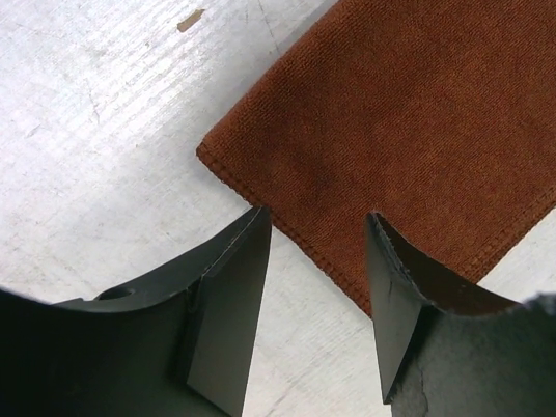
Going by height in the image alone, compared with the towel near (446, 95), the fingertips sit lower.
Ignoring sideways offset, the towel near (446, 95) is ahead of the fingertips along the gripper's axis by 6.0 centimetres.
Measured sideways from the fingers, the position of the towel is 5.6 centimetres right.
